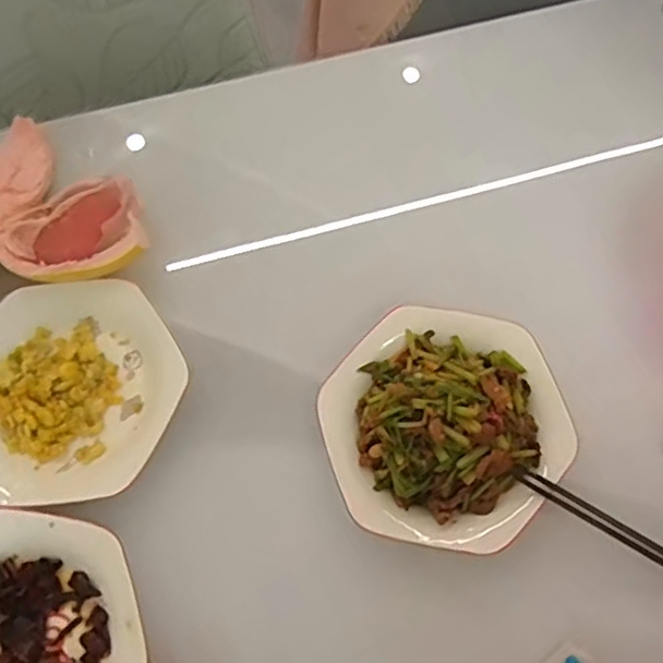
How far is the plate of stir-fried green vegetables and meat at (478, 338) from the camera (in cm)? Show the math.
Opposite edges: (320, 429), (576, 429)
Actual size ≈ 21.9 cm
Size in the image = 576 - 320 = 256 px
Focal length ≈ 680 px
Distance = focal length × actual size / size in the image = 680 × 21.9 / 256 = 58.2 cm
